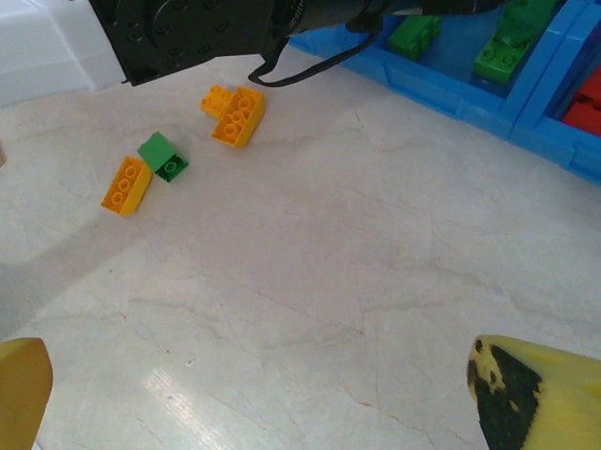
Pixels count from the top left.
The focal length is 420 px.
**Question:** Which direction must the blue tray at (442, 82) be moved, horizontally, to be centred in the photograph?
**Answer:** left

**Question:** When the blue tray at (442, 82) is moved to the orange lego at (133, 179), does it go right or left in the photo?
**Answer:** left

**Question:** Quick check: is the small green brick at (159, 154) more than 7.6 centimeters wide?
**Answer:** nope

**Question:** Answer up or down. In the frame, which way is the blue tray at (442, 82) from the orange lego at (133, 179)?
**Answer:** up

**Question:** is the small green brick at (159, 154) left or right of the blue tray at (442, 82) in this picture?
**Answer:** left

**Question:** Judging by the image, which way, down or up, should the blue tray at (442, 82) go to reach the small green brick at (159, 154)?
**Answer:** down

